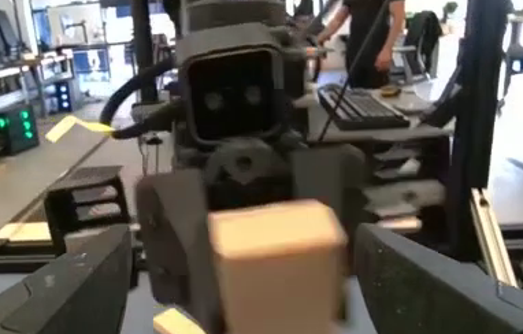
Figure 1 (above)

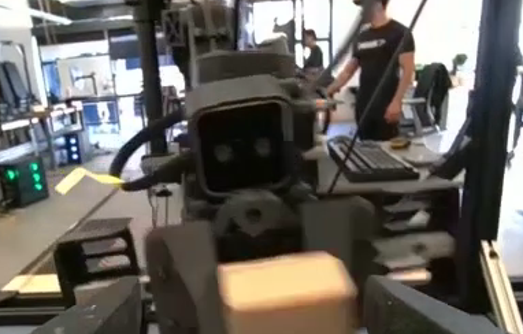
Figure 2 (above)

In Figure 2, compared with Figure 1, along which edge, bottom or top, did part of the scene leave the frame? Bottom.
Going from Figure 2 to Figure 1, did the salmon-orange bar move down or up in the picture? Up.
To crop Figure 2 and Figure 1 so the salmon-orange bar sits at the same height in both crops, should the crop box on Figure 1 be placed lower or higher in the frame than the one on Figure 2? Higher.
